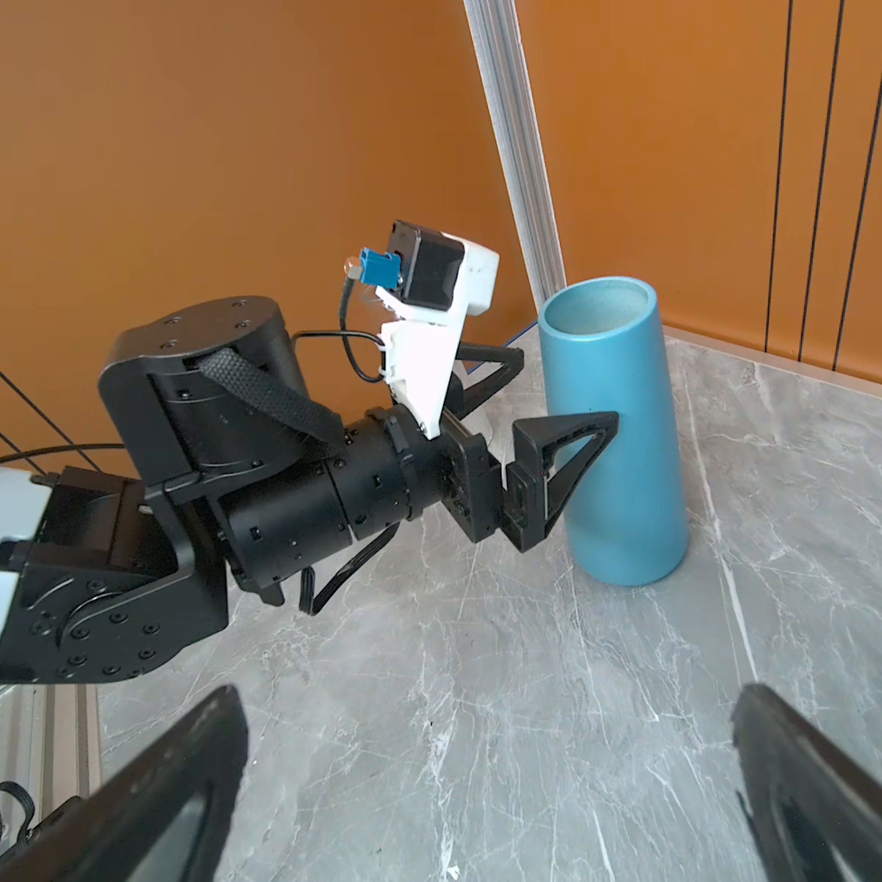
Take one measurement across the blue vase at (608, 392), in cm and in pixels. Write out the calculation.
Physical span: about 22.0 cm
Endpoints: (592, 279), (636, 585)
Span in pixels = sqrt((636 - 592)^2 + (585 - 279)^2) = 309 px
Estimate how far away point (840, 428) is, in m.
0.452
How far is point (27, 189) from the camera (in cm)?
42.3
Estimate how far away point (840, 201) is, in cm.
44.4
